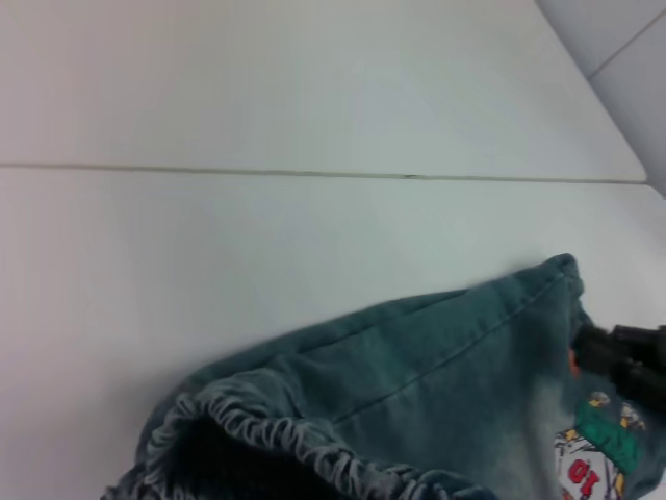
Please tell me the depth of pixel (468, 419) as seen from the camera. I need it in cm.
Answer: 41.1
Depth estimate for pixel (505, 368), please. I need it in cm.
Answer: 45.9
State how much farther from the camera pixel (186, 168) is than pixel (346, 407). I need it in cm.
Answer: 5.6
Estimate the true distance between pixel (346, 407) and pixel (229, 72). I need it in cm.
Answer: 27.8
